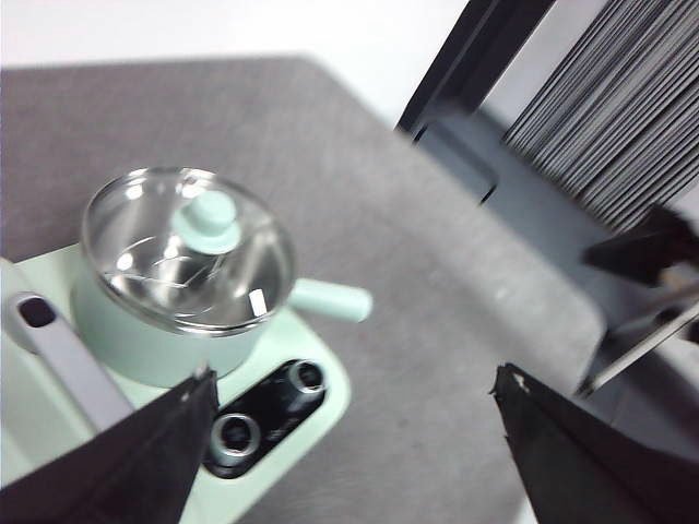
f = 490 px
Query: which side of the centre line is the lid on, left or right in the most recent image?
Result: Left.
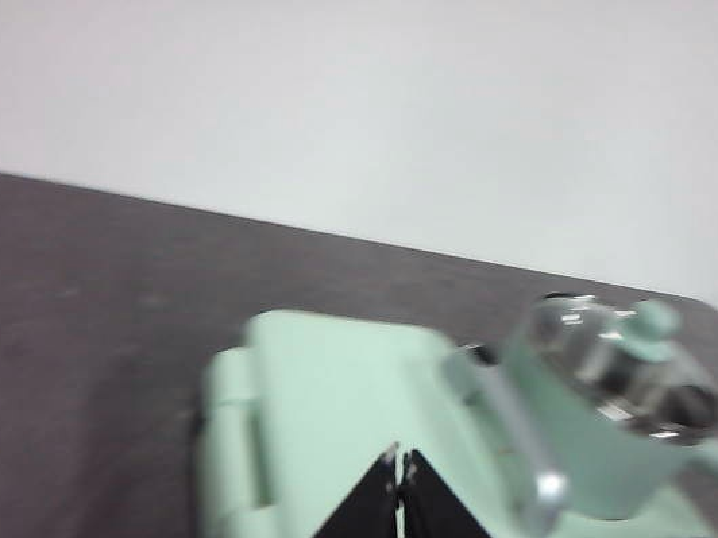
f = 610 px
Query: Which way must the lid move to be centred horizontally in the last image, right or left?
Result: Left.
